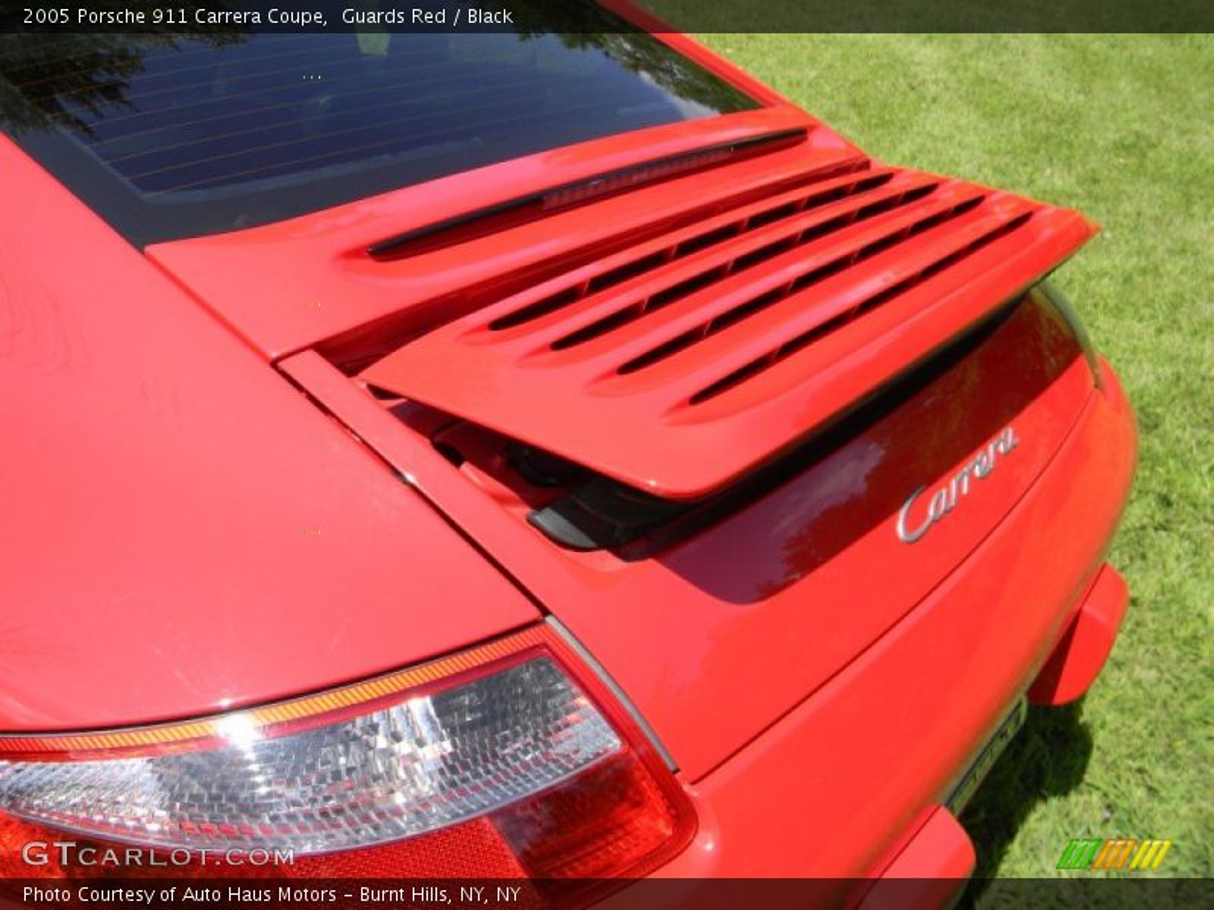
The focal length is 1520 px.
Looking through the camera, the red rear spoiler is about 1.8 meters away.
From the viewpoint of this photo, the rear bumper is 1.8 meters away.
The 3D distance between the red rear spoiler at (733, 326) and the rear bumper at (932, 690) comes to 0.5 meters.
